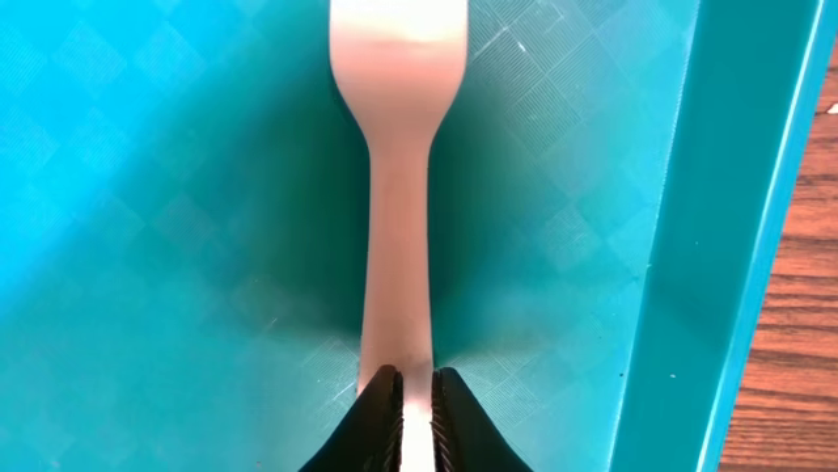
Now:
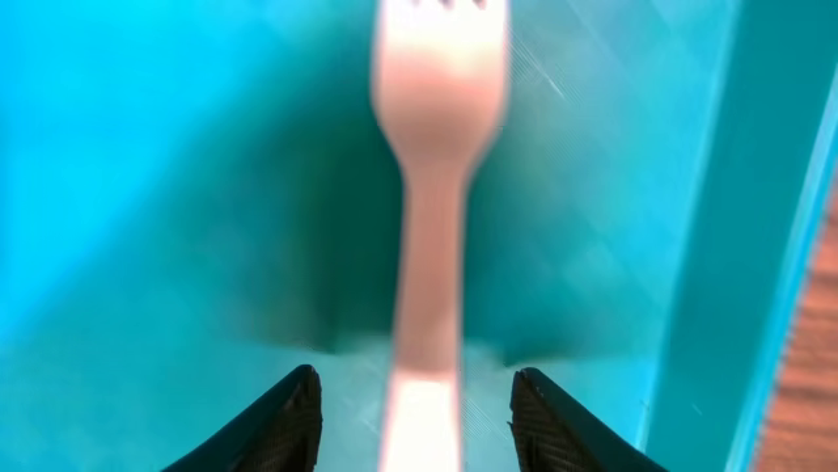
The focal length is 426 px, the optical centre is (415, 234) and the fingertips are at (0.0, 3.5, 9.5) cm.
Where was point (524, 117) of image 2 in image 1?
[493, 81]
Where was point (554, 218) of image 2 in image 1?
[525, 184]
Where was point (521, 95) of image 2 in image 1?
[489, 56]
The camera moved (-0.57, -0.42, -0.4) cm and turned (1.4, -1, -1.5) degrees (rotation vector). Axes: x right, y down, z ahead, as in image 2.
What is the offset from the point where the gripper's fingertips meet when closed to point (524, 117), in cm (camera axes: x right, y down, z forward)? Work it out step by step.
Same point in image 1: (493, 81)
Lens distortion: small
Without the rotation = (493, 81) rotated by (-1.4, 1, 1.5) degrees = (504, 94)
Parallax in y = 94 − 117 = -23 px
Pixels from centre = 94 − 234 = -140 px
Depth = (focal length × move down − pixels from centre × move ahead) ÷ parallax = (426 × (-0.42) − (-140) × (-0.4)) ÷ (-23) = (-178.92 − 56) ÷ (-23) = -234.92 ÷ (-23) = 10.2 cm
Right of the camera = (x − centre x) × depth ÷ focal length = (524 − 415) × 10.2 ÷ 426 = 2.6 cm
Down from the camera = (y − centre y) × depth ÷ focal length = (117 − 234) × 10.2 ÷ 426 = -2.8 cm
Offset = (right, down, depth) − fingertips = (2.6, -2.8, 10.2) − (0.0, 3.5, 9.5) = (2.6, -6.3, 0.7) cm
If I closed now, would that point be between the fingertips? no
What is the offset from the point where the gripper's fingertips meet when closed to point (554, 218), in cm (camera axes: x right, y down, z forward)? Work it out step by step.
Same point in image 1: (525, 184)
Lens distortion: small
Without the rotation = (525, 184) rotated by (-1.4, 1, 1.5) degrees = (534, 197)
Parallax in y = 197 − 218 = -21 px
Pixels from centre = 197 − 234 = -37 px
Depth = (focal length × move down − pixels from centre × move ahead) ÷ parallax = (426 × (-0.42) − (-37) × (-0.4)) ÷ (-21) = (-178.92 − 14.8) ÷ (-21) = -193.72 ÷ (-21) = 9.2 cm
Right of the camera = (x − centre x) × depth ÷ focal length = (554 − 415) × 9.2 ÷ 426 = 3.0 cm
Down from the camera = (y − centre y) × depth ÷ focal length = (218 − 234) × 9.2 ÷ 426 = -0.3 cm
Offset = (right, down, depth) − fingertips = (3.0, -0.3, 9.2) − (0.0, 3.5, 9.5) = (3.0, -3.8, -0.3) cm
If I closed now, would that point be between the fingertips? no
